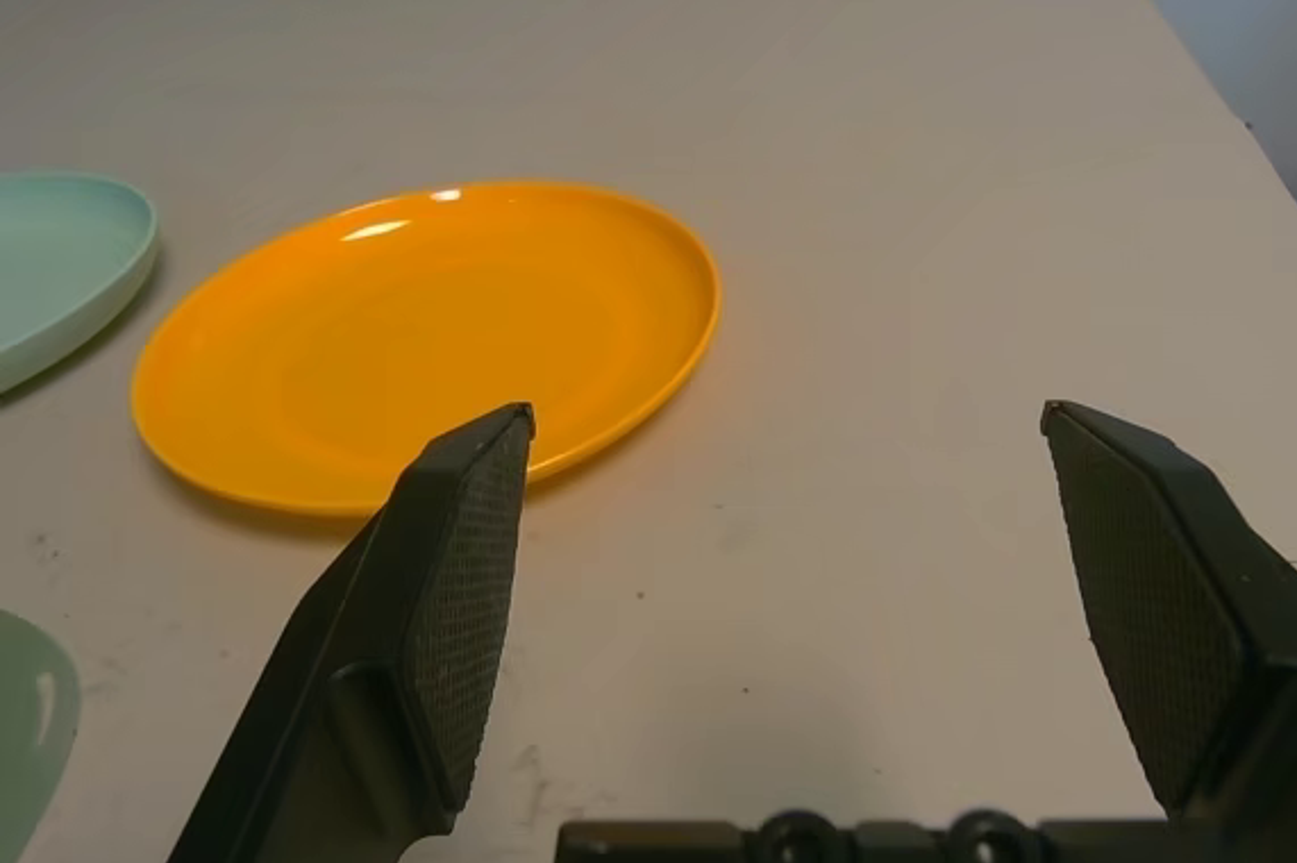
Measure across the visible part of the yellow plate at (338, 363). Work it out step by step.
True size ~ 19.0 cm
Endpoints: (133, 403), (719, 289)
Size in pixels = sqrt((719 - 133)**2 + (403 - 289)**2) = 597 px
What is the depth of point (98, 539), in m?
0.259
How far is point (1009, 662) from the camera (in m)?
0.211
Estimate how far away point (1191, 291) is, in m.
0.320
